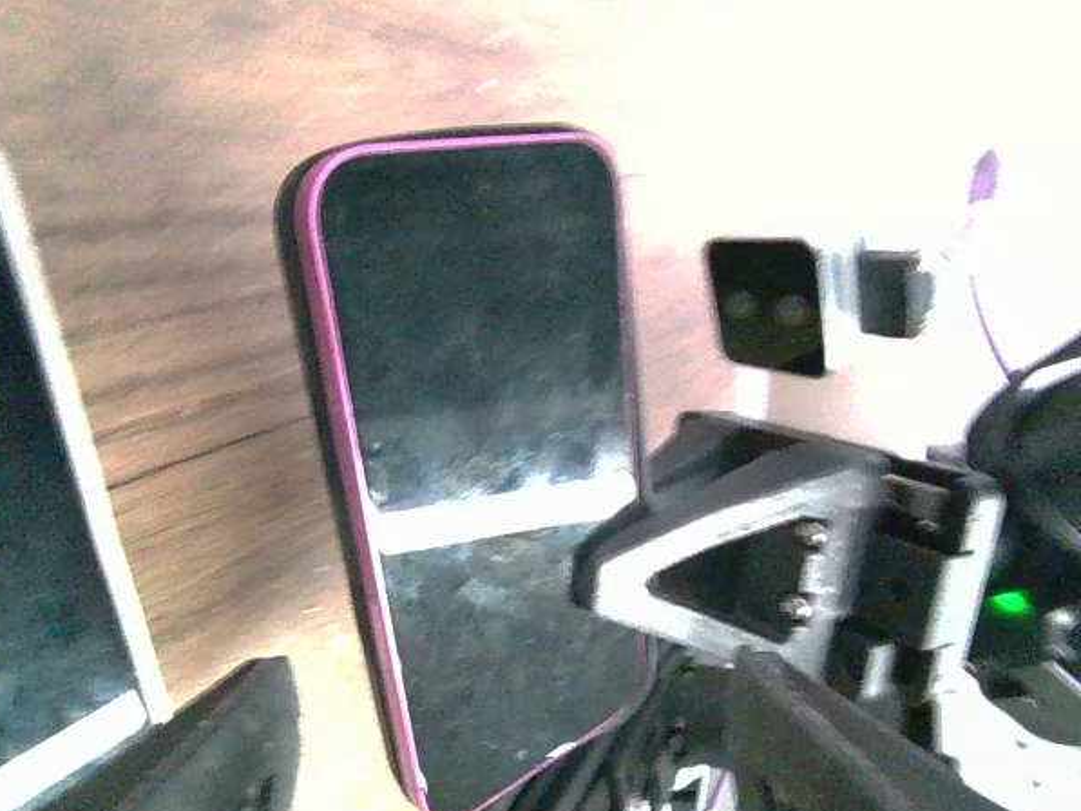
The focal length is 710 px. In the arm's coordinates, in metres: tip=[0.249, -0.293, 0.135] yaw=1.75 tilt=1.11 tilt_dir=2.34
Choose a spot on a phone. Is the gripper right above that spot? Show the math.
Phone: pixel (455, 256)
Going straight down, the gripper lands at: (71, 626)
Offset right in the image: about 0.020 m
Offset up in the image: about 0.072 m
Image right, in the arm's axes = (cos(yaw), sin(yaw)) = (cos(1.75), sin(1.75)) = (-0.178, 0.984)
Image up, in the arm's axes = (-sin(yaw), cos(yaw)) = (-0.984, -0.178)
Move = offset right * image right + offset up * image up = 0.020 * (-0.178, 0.984) + 0.072 * (-0.984, -0.178) = (-0.074, 0.007) m
New position = tip + move = (0.249, -0.293) + (-0.074, 0.007) = (0.175, -0.286) m
Length of the move = sqrt((-0.074)^2 + 0.007^2) = 0.074 m
Lined up (within 0.02 m)? 0.074 >= 0.02, so no
